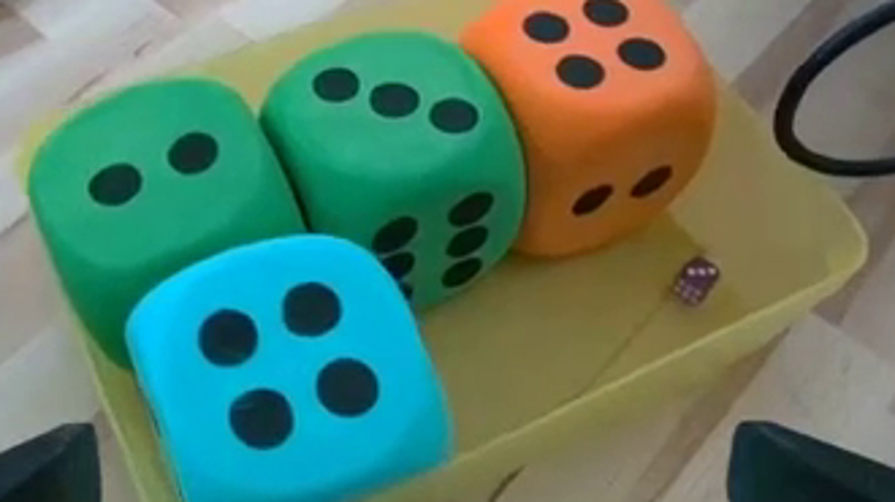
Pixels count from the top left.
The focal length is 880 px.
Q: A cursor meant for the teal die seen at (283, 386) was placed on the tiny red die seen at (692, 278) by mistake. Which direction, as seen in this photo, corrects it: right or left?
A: left
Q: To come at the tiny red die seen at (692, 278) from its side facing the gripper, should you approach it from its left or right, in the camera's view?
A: left
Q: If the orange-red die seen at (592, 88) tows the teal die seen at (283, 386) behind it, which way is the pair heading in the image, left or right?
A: right
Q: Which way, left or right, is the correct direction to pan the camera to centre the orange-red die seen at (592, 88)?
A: right
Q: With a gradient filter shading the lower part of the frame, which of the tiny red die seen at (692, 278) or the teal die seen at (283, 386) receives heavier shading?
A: the teal die
